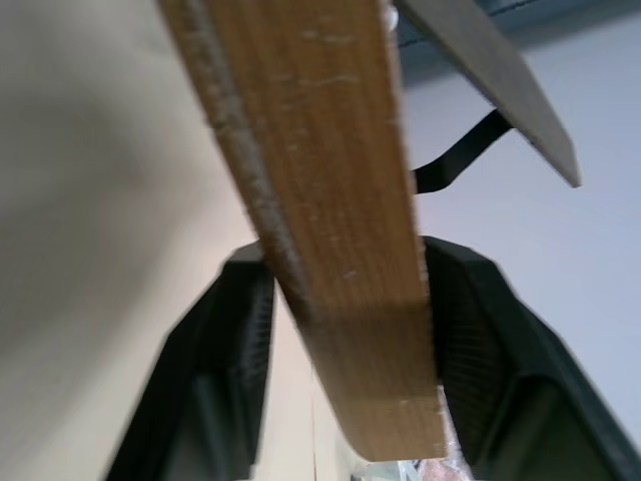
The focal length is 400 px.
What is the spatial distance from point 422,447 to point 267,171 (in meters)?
0.09

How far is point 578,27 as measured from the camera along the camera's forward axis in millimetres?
826

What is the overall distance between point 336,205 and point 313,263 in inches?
0.46

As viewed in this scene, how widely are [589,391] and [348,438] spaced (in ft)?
0.22

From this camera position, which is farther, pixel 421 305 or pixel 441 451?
pixel 441 451

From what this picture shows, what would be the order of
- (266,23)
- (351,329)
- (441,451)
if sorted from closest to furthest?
(266,23), (351,329), (441,451)

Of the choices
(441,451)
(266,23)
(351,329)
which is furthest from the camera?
(441,451)

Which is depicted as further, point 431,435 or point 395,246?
point 431,435

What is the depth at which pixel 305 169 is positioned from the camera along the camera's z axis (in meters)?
0.06

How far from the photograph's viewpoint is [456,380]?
0.243 ft

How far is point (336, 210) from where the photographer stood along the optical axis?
0.217 feet

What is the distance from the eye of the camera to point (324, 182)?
0.06m

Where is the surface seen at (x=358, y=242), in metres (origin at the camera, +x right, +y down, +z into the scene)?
(0.007, 0.000, 0.068)

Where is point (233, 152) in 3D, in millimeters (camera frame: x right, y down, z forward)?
(-13, -14, 63)

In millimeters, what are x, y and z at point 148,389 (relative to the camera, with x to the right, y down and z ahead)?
(-26, 23, 61)

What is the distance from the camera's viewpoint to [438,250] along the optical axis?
8.1 centimetres

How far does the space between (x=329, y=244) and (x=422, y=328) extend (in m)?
0.03

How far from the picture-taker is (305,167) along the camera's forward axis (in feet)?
0.21

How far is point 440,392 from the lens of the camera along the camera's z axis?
95 mm

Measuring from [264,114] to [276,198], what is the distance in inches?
0.53

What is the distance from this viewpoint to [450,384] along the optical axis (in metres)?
0.08
